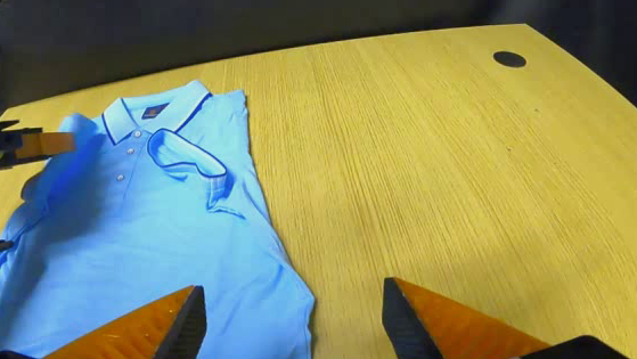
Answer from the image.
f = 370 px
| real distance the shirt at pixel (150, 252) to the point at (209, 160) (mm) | 119 |
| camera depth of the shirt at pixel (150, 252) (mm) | 303 |
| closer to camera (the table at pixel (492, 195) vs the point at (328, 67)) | table at pixel (492, 195) |
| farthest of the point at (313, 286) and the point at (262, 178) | point at (262, 178) |
